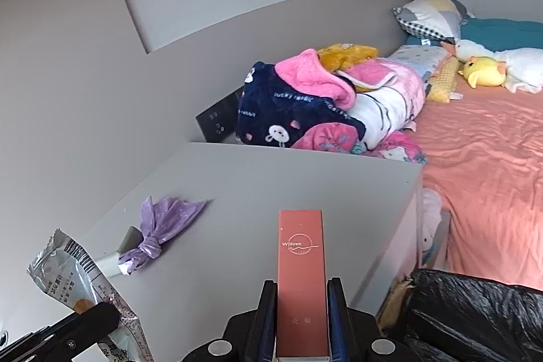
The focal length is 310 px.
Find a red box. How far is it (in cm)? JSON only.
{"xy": [303, 336], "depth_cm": 9.8}
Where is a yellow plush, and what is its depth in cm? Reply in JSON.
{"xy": [482, 72], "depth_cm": 103.4}
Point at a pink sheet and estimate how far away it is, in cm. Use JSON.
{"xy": [540, 177], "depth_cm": 63.3}
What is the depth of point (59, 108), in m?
0.371
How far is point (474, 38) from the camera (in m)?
1.238
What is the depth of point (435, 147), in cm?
81.2
